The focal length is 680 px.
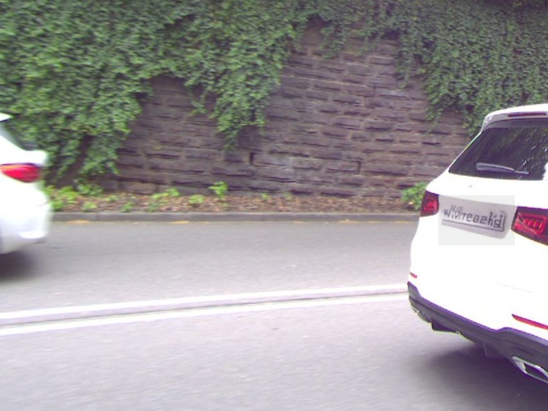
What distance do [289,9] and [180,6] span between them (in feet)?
5.46

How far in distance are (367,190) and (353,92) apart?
8.92 meters

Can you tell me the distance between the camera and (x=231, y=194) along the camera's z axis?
1077 centimetres

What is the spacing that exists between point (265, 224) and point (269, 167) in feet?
7.12

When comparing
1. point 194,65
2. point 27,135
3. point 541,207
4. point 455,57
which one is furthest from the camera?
point 455,57

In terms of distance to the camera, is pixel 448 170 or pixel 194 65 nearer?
pixel 448 170

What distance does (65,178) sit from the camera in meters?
6.28

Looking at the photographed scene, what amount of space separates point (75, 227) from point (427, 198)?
14.2 ft

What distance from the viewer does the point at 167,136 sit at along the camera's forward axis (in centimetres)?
1092

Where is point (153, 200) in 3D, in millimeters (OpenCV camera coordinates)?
(-1632, -91, 10130)

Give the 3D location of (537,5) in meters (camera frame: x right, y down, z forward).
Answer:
(6.01, -4.41, 14.54)

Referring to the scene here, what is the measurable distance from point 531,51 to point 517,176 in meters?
10.2

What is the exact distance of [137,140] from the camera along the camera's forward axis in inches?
426

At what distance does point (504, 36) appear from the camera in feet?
38.4

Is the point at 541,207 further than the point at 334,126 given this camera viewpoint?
No

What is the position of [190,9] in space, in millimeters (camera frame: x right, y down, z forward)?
(-1274, -2936, 10814)

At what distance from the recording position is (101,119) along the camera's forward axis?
10.4 metres

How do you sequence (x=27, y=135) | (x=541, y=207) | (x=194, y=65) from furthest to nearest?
1. (x=194, y=65)
2. (x=27, y=135)
3. (x=541, y=207)

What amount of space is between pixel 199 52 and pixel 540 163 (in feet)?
27.5

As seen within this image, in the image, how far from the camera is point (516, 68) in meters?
11.8

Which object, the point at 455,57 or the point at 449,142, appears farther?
the point at 455,57

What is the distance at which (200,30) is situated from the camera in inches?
423

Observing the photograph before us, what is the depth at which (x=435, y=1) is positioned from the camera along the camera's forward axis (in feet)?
37.7
